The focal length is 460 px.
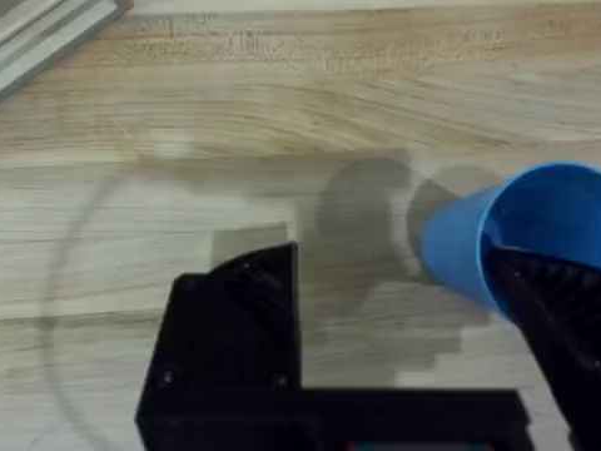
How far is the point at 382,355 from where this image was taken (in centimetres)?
29.0

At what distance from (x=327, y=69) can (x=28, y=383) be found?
0.270 metres

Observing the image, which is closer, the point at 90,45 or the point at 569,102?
the point at 90,45

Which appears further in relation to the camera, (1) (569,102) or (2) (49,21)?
(1) (569,102)

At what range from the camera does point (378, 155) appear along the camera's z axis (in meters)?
0.297

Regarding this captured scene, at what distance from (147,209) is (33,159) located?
0.077m

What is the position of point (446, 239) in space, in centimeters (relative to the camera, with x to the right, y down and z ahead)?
(7.6, 0.8, 24.0)

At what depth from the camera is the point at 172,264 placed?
28.3cm

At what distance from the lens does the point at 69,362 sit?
274mm

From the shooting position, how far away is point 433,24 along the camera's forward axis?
0.997ft

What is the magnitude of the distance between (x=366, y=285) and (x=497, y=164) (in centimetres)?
11.7

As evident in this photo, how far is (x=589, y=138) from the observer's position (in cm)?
30.8

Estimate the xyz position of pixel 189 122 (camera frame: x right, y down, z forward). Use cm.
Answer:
(-7.0, -6.6, 28.9)

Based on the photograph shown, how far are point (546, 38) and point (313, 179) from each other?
0.602 ft

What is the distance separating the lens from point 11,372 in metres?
0.272

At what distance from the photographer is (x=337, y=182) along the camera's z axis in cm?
29.4

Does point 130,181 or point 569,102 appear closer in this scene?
point 130,181

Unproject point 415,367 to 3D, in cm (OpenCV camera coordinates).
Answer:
(7.3, 9.0, 29.1)

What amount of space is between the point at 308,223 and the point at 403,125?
0.292 ft

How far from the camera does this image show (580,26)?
31.1 centimetres

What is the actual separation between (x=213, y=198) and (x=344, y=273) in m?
0.096
